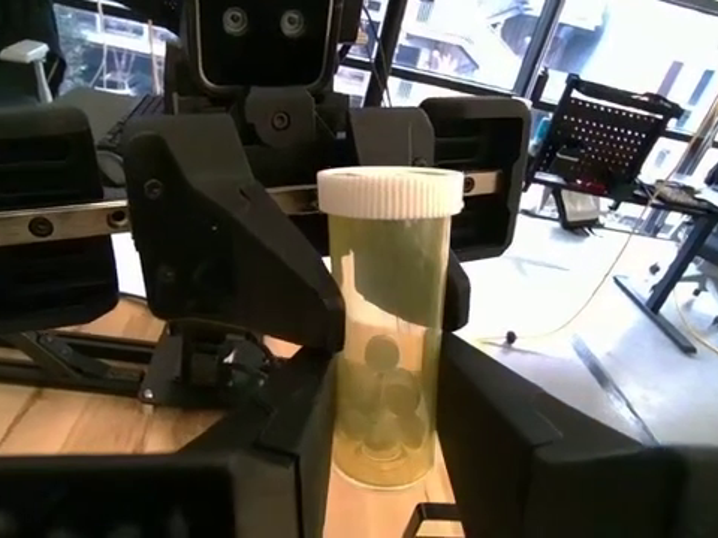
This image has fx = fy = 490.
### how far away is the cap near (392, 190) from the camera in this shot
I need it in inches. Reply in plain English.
The range from the camera to the cap near (392, 190) is 3.3 inches.

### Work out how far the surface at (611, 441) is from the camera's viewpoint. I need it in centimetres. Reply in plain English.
The z-distance from the camera to the surface at (611, 441) is 6.2 centimetres.

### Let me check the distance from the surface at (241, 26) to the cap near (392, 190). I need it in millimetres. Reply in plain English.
From the surface at (241, 26) to the cap near (392, 190) it is 107 millimetres.

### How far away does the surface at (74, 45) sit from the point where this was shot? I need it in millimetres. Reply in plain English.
From where the picture was taken, the surface at (74, 45) is about 2912 millimetres away.

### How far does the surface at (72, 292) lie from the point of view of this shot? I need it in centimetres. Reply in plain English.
The range from the camera to the surface at (72, 292) is 13.7 centimetres.

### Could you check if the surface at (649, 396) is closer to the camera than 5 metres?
yes

